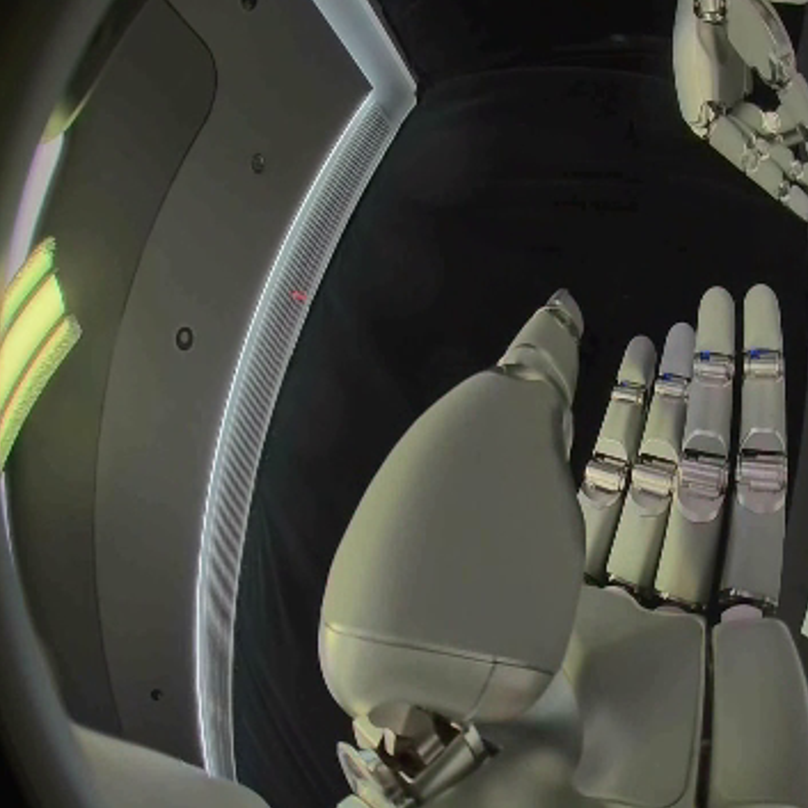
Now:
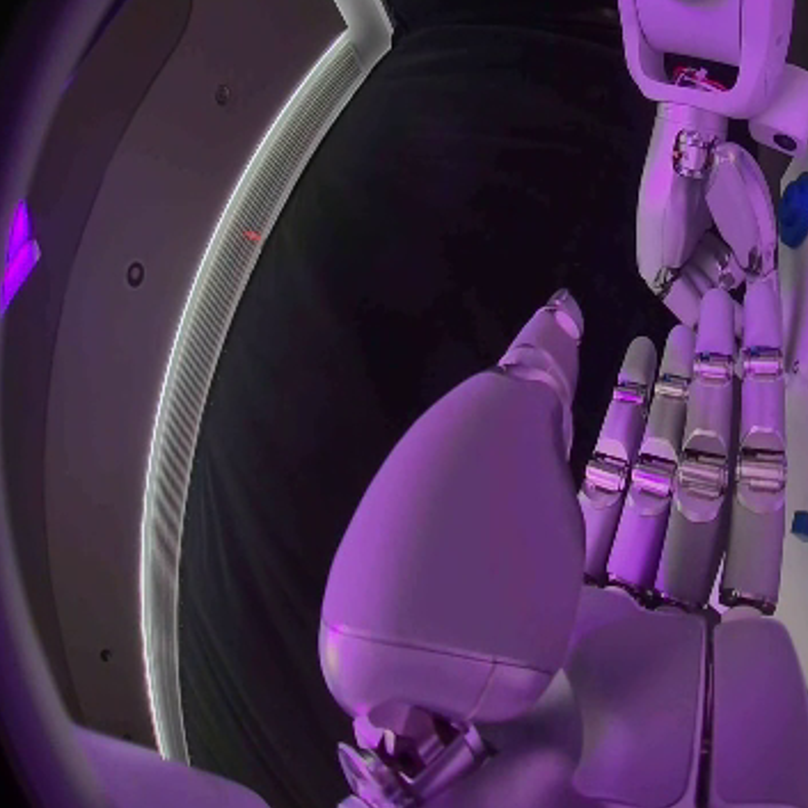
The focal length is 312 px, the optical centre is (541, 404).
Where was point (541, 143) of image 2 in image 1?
[578, 178]
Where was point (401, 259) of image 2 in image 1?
[450, 310]
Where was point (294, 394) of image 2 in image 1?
[349, 451]
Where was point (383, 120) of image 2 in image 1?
[417, 173]
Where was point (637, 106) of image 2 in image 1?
[668, 127]
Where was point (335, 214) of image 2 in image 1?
[378, 270]
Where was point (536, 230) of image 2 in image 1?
[584, 267]
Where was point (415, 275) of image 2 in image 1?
[466, 325]
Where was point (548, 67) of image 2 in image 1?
[574, 100]
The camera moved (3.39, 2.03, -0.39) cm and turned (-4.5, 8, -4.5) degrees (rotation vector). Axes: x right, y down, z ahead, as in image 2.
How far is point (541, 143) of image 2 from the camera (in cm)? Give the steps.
In image 1: (578, 178)
Lens distortion: too large to triangulate
Estimated depth ≈ 66.2 cm
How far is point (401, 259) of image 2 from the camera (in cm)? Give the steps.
In image 1: (450, 310)
Lens distortion: too large to triangulate
Estimated depth ≈ 67.1 cm
